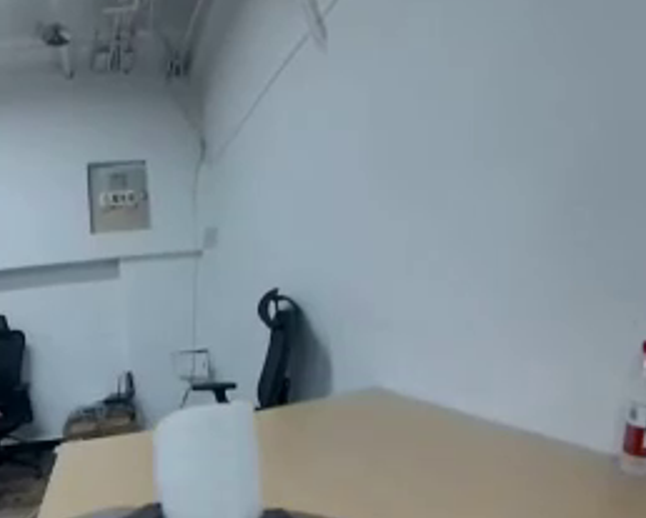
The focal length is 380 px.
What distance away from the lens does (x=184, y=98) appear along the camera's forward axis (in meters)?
3.034

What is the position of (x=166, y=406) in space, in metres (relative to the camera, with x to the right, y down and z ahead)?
(-1.271, 1.230, 2.779)

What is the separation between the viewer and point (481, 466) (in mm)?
662

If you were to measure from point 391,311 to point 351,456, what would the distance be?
0.572 m

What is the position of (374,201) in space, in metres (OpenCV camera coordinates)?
(0.173, -0.193, 1.309)

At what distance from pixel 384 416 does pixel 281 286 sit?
3.456 feet

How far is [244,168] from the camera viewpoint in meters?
2.291

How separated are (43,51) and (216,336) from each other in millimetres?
2676

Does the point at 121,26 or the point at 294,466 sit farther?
the point at 121,26

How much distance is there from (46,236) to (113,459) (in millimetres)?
2390

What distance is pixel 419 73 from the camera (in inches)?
43.18

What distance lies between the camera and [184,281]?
292.9 cm

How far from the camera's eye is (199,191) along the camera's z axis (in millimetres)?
3030

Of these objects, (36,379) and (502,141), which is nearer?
(502,141)

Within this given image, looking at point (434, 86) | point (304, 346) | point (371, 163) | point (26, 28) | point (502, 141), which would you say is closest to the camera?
point (502, 141)

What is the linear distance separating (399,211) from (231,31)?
76.37 inches

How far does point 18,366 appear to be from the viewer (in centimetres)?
208.6

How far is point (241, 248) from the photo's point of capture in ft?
7.811

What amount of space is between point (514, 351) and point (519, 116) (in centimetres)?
52.9

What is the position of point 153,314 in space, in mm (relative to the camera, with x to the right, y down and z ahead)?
(-1345, 427, 2787)

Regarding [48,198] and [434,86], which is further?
[48,198]

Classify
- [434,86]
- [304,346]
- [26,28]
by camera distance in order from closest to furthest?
[434,86], [304,346], [26,28]

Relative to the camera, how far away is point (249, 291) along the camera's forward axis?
2286mm
